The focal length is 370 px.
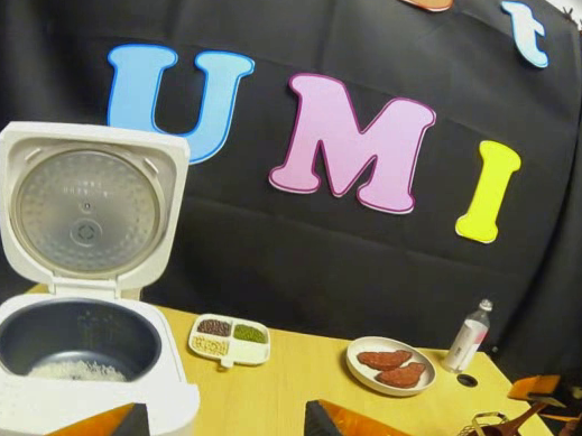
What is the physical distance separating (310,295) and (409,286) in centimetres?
26.0

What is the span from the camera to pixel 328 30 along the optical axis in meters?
0.720

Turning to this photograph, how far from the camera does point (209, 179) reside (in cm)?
76.4

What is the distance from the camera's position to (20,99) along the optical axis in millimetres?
639

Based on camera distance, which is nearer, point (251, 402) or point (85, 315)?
point (85, 315)

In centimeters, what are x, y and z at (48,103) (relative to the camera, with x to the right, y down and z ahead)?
(-55.2, -32.8, 66.8)

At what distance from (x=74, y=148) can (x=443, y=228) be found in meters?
0.804

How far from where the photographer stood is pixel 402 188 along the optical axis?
80.9 cm

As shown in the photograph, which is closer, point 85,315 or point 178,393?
point 178,393

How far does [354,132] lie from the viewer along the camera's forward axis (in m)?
0.773

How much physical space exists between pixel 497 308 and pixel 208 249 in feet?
2.776

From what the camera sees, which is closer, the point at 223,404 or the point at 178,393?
the point at 178,393

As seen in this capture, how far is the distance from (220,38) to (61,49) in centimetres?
38.9

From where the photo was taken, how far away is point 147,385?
0.260m

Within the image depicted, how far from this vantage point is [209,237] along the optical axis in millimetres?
788

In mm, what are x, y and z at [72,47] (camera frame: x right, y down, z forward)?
(-488, -484, 649)

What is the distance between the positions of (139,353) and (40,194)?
27.2 centimetres

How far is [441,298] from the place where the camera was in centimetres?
88.0

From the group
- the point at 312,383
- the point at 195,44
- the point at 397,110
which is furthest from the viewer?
the point at 397,110

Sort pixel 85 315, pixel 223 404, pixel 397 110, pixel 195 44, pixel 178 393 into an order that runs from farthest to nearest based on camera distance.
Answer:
pixel 397 110 > pixel 195 44 > pixel 223 404 > pixel 85 315 > pixel 178 393

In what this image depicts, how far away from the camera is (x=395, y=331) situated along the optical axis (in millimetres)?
886

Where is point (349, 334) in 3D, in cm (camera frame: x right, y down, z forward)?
(16.0, 33.4, 87.2)

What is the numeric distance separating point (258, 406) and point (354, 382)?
218 mm
